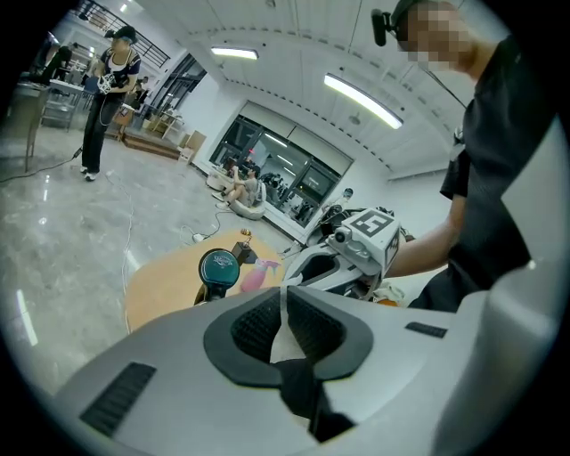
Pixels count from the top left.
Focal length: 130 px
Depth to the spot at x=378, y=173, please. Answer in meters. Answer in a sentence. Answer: The scene depth at the spot at x=378, y=173 is 2.81 metres.
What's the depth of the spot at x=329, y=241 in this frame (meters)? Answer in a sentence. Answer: The estimated depth of the spot at x=329, y=241 from the camera is 0.21 metres.
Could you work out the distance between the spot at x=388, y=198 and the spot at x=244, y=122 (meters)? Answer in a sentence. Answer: The distance from the spot at x=388, y=198 to the spot at x=244, y=122 is 4.36 metres.
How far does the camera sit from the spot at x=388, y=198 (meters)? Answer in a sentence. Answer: The camera sees the spot at x=388, y=198 at a depth of 2.59 metres.
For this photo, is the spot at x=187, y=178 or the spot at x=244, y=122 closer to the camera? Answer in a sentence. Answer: For the spot at x=187, y=178 versus the spot at x=244, y=122, closer to the camera is the spot at x=187, y=178.
